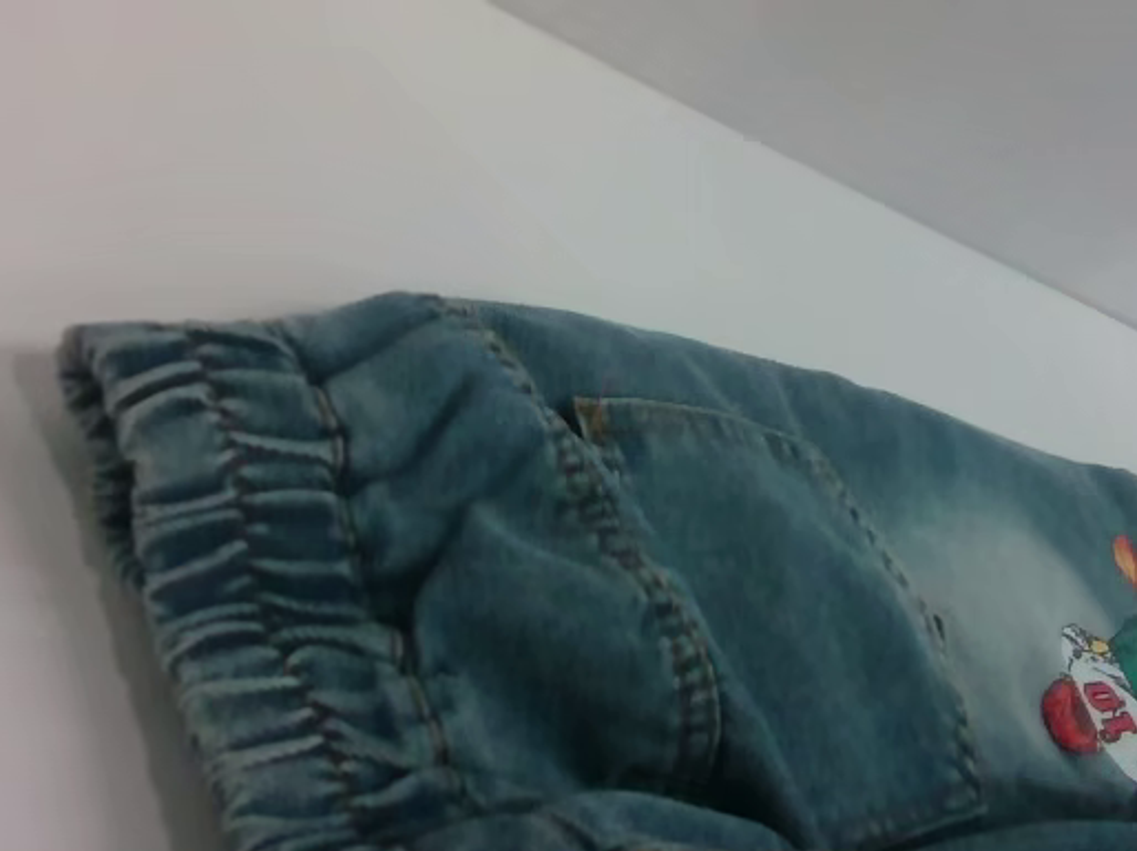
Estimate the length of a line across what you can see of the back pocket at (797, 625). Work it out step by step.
Physical span ≈ 12.6 cm
Edges: (718, 413), (880, 846)
Span in the image = √((880 − 718)² + (846 − 413)²) = 462 px
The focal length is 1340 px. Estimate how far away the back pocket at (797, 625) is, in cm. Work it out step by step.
Distance from the camera = focal length × physical span / span in the image = 1340 × 12.6 / 462 = 36.5 cm
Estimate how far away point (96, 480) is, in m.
0.24
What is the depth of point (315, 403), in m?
0.26
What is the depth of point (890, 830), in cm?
34.8
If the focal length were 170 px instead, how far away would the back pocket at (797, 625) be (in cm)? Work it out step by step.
Distance from the camera = focal length × physical span / span in the image = 170 × 12.6 / 462 = 4.6 cm
